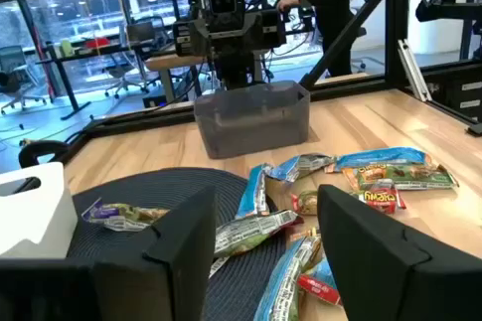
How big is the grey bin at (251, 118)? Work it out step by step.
Actual size ~ 18.8 cm
Opposite edges: (198, 129), (309, 107)
Size in the image = sqrt((309 - 198)**2 + (129 - 107)**2) = 113 px
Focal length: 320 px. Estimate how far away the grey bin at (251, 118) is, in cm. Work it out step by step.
Distance from the camera = focal length * actual size / size in the image = 320 * 18.8 / 113 = 53.2 cm
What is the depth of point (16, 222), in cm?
40.3
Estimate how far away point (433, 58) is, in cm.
371.7
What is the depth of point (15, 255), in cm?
27.0
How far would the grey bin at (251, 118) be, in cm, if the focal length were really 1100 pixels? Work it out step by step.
Distance from the camera = focal length * actual size / size in the image = 1100 * 18.8 / 113 = 183.0 cm
